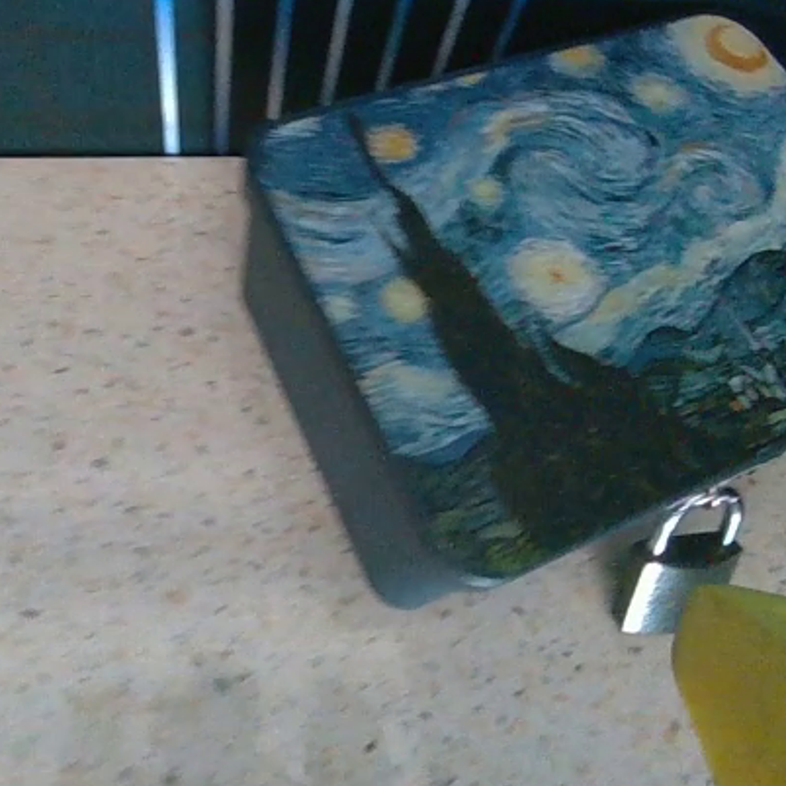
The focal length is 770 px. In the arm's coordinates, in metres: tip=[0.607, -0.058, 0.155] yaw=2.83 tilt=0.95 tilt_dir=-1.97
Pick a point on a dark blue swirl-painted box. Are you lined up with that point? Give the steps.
Dark blue swirl-painted box: pixel (585, 276)
Where the gripper would land, going straight down: (245, 693)
Gap right in the image ≈ 0.080 m
Gap up in the image ≈ 0.091 m
Image right, in the arm's axes = (cos(yaw), sin(yaw)) = (cos(2.83), sin(2.83)) = (-0.952, 0.307)
Image up, in the arm's axes = (-sin(yaw), cos(yaw)) = (-0.307, -0.952)
Move = gap right * image right + gap up * image up = 0.080 * (-0.952, 0.307) + 0.091 * (-0.307, -0.952) = (-0.104, -0.062) m
Target = tip + move = (0.607, -0.058) + (-0.104, -0.062) = (0.503, -0.120) m
Distance to move = sqrt((-0.104)^2 + (-0.062)^2) = 0.121 m
Lined up (within 0.02 m)? 0.121 >= 0.02, so no
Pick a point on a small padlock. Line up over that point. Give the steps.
Small padlock: pixel (681, 562)
Where the gripper would land, going straight down: (245, 693)
Gap right in the image ≈ 0.120 m
Gap up in the image ≈ 0.031 m
Image right, in the arm's axes = (cos(yaw), sin(yaw)) = (cos(2.83), sin(2.83)) = (-0.952, 0.307)
Image up, in the arm's axes = (-sin(yaw), cos(yaw)) = (-0.307, -0.952)
Move = gap right * image right + gap up * image up = 0.120 * (-0.952, 0.307) + 0.031 * (-0.307, -0.952) = (-0.124, 0.007) m
Target = tip + move = (0.607, -0.058) + (-0.124, 0.007) = (0.483, -0.051) m
Distance to move = sqrt((-0.124)^2 + 0.007^2) = 0.124 m
Lined up to begin with (within 0.02 m)? 0.124 >= 0.02, so no
